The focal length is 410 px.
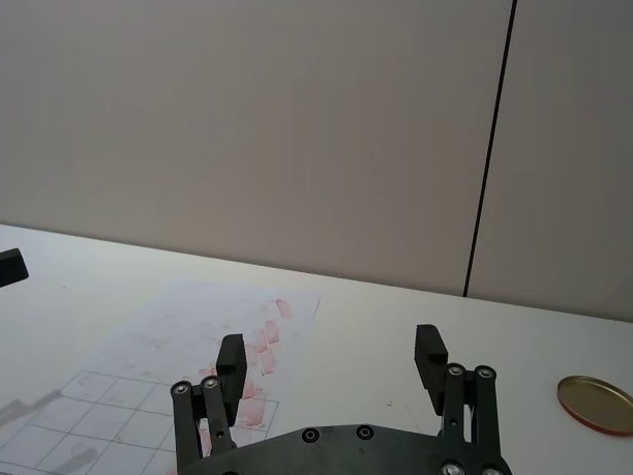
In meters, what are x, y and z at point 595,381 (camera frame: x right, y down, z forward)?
(0.294, 0.152, 0.419)

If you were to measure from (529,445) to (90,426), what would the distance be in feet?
1.275

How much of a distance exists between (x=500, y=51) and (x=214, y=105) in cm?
37.7

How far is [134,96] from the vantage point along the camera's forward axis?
0.590 metres

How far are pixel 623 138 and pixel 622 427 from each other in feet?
1.030

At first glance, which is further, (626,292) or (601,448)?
(626,292)

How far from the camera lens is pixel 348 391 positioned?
40.2cm

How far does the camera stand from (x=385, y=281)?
1.933 feet

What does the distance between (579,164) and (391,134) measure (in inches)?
9.02

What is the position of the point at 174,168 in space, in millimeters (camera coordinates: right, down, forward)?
(-217, -106, 623)

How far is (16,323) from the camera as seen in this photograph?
461mm

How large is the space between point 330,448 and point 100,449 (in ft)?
1.062

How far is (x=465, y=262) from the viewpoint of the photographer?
55.3 cm

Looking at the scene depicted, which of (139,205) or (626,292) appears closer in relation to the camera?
(626,292)

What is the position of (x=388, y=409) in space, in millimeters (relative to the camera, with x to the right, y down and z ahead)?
(69, 164, 386)

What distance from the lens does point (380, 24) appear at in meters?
0.492

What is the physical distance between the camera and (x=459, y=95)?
0.495 metres

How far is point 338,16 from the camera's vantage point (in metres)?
0.502

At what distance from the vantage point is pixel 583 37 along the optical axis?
439mm

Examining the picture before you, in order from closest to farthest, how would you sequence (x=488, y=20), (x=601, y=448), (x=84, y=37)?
(x=601, y=448)
(x=488, y=20)
(x=84, y=37)

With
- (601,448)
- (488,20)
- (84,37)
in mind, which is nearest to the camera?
(601,448)

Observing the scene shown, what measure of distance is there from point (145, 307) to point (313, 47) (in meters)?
0.391

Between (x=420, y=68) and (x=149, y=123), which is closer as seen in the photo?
(x=420, y=68)
